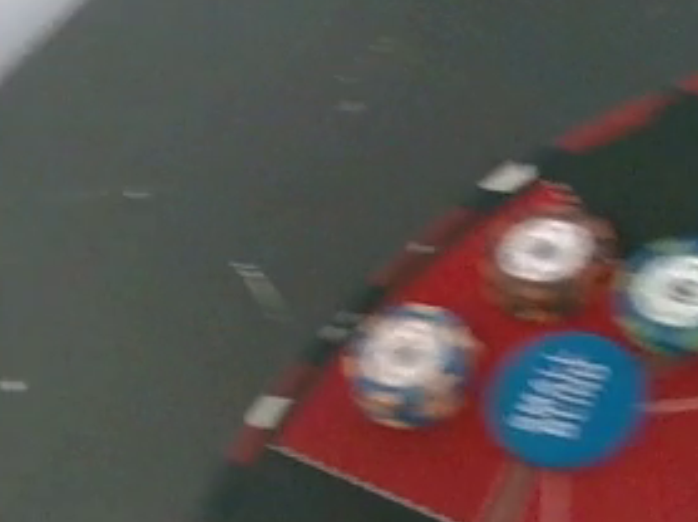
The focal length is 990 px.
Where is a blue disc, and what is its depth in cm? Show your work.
Pixel: (571, 392)
Opposite edges: (490, 400), (644, 400)
Span in the image = 644 - 490 = 154 px
True span ≈ 4.7 cm
Distance from the camera = focal length * true span / span in the image = 990 * 4.7 / 154 = 30.2 cm
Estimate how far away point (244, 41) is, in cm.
51.6
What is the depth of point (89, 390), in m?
0.429
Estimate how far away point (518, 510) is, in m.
0.302
